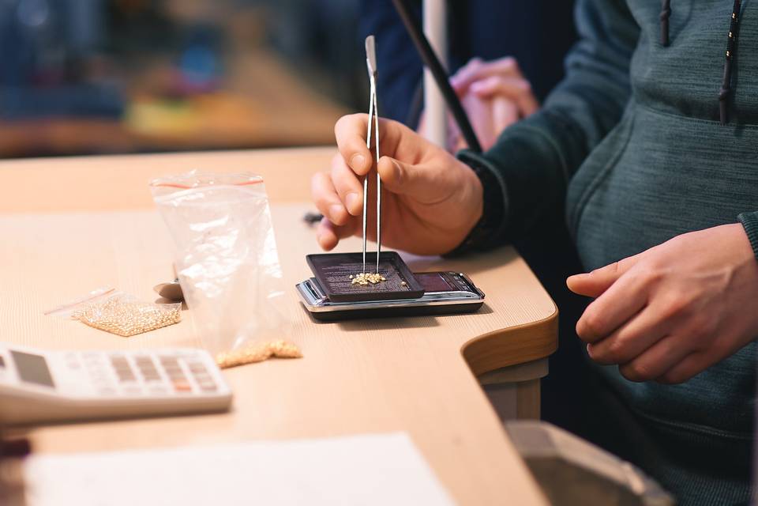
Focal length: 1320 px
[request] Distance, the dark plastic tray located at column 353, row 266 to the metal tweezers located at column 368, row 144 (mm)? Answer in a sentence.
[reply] From the dark plastic tray located at column 353, row 266 to the metal tweezers located at column 368, row 144 it is 83 millimetres.
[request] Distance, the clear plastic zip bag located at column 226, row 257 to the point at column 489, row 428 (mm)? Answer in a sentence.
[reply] From the clear plastic zip bag located at column 226, row 257 to the point at column 489, row 428 it is 206 millimetres.
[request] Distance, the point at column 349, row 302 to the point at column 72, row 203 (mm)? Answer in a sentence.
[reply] From the point at column 349, row 302 to the point at column 72, row 203 it is 440 millimetres.
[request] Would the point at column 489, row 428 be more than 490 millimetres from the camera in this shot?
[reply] yes
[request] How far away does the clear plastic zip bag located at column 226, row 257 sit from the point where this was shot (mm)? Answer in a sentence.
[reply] Relative to the camera, the clear plastic zip bag located at column 226, row 257 sits at a depth of 795 millimetres.
